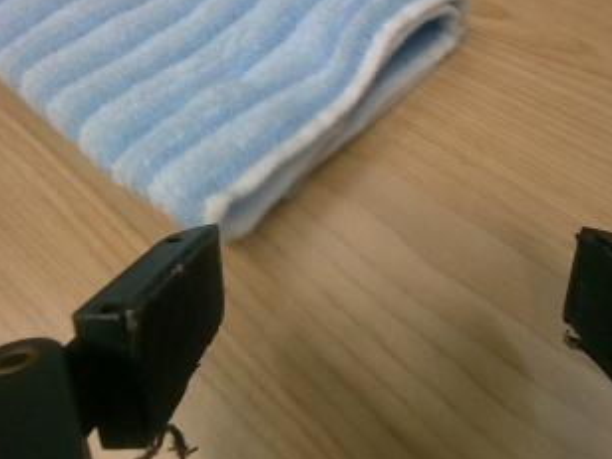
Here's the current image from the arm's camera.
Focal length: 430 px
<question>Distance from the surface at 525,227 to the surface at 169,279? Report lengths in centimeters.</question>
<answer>10.6 cm.</answer>
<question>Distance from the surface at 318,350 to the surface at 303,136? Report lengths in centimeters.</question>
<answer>6.3 cm.</answer>
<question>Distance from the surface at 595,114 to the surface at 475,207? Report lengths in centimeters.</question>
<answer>6.1 cm.</answer>
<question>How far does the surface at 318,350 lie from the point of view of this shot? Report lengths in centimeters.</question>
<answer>12.0 cm.</answer>
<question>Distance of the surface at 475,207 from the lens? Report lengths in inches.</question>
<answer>5.3 in.</answer>
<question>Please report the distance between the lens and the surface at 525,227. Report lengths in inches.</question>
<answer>5.0 in.</answer>
